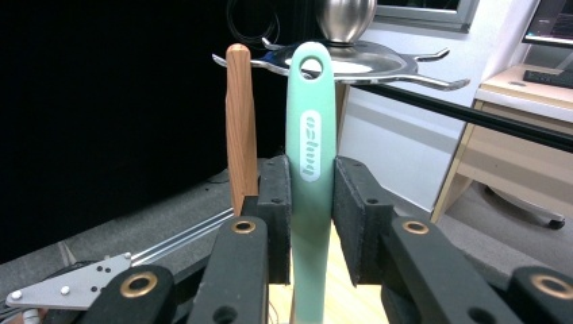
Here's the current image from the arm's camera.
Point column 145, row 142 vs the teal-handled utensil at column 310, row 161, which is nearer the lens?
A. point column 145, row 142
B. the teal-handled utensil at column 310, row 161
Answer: B
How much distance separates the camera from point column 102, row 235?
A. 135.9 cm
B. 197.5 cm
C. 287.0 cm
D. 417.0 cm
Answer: A
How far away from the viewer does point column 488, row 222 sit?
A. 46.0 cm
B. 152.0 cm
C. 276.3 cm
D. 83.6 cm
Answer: B
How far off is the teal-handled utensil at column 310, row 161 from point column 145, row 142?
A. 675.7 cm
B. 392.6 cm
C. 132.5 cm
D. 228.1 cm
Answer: C
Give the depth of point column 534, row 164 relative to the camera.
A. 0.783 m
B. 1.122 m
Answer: B
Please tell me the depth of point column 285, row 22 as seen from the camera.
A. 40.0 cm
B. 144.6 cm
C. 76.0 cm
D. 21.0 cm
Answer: B
